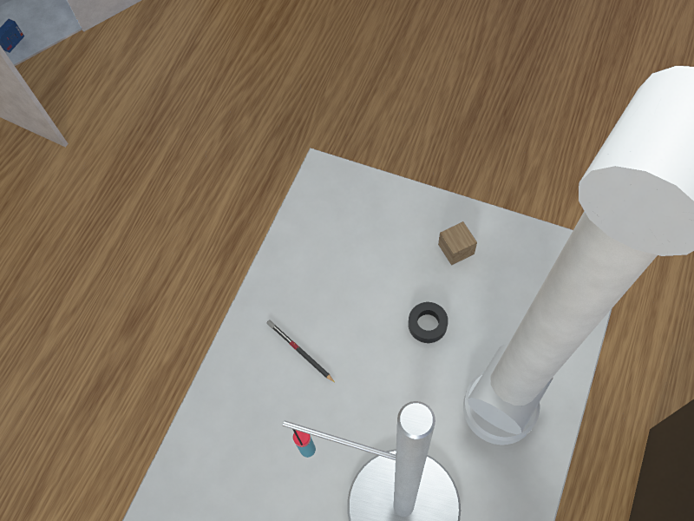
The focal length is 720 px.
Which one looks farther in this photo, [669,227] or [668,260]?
[668,260]

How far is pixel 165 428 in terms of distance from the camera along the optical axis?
6.078 ft

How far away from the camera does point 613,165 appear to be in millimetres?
402

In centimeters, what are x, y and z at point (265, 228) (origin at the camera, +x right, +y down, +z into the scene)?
(-23.8, -9.2, 209.1)

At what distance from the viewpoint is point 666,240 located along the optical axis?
42.6 cm

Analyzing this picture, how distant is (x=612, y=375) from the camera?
1.851 metres

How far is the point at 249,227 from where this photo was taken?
6.877 feet

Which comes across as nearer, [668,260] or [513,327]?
[513,327]

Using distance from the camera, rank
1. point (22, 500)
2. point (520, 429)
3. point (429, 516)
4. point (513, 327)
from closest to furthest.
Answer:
point (520, 429) < point (429, 516) < point (513, 327) < point (22, 500)

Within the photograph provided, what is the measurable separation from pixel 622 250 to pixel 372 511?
592mm

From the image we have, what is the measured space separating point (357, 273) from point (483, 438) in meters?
0.308

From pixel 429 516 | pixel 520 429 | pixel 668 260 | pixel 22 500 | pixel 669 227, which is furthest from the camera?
pixel 668 260

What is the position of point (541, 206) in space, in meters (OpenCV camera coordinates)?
(0.560, -0.156, 2.076)

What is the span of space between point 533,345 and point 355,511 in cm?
39.4

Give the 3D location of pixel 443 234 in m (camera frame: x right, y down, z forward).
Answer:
(0.146, -0.039, 1.088)

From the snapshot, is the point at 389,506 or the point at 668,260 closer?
the point at 389,506

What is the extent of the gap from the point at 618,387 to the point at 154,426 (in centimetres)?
118.9

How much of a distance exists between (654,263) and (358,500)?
135.4cm

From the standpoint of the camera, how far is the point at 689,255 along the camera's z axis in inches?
78.14

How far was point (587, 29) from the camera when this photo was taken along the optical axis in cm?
234.9

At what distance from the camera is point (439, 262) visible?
1114 millimetres

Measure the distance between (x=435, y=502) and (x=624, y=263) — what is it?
55.5cm

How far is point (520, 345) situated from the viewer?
2.382ft
